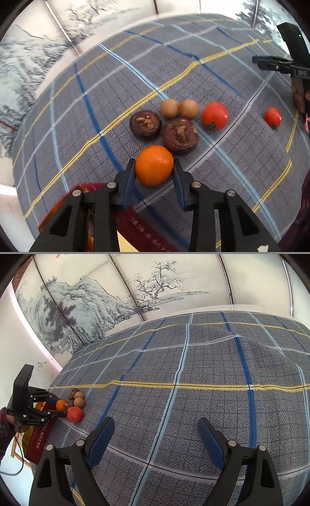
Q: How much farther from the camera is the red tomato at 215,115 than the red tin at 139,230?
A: 3.1 centimeters
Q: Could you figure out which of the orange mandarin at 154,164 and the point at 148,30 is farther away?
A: the point at 148,30
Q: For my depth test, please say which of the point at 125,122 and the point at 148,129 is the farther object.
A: the point at 125,122
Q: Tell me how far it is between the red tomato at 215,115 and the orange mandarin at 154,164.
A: 8.2 centimeters
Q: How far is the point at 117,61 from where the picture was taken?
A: 22.3 centimeters
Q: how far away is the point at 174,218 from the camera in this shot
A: 10.8 centimeters
